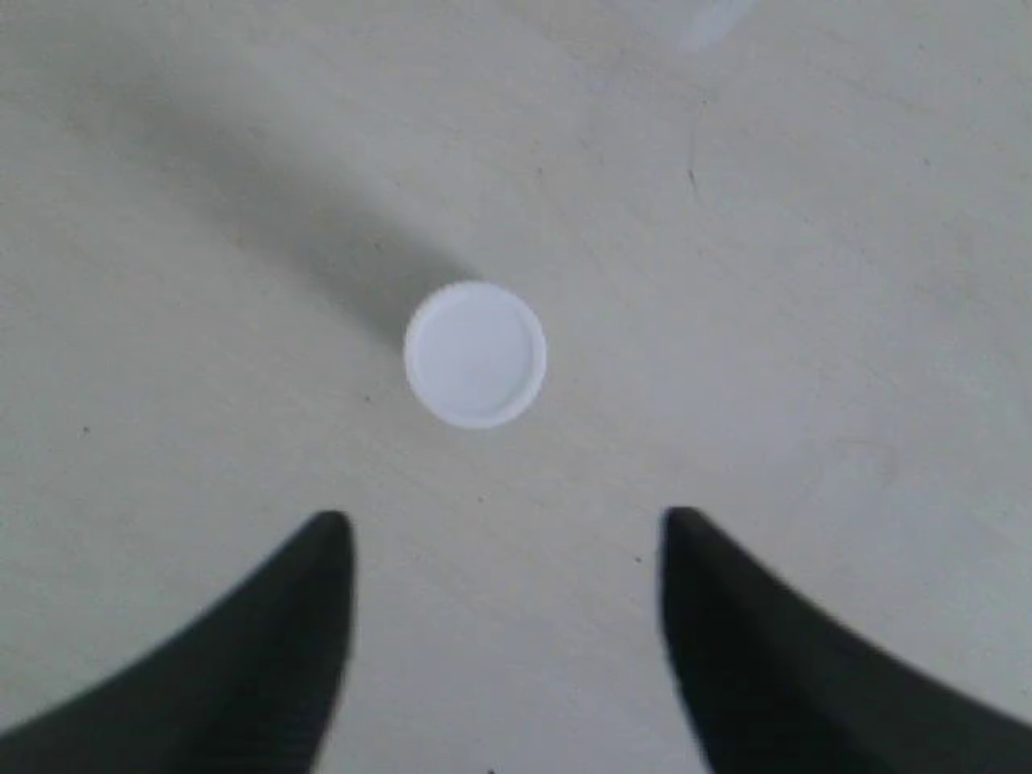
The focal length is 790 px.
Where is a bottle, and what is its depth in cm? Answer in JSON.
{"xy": [474, 353], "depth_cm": 19.8}
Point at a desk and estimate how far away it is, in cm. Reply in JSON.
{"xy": [807, 241], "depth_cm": 26.6}
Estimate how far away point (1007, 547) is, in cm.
27.0
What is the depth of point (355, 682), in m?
0.27
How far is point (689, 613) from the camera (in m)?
0.10
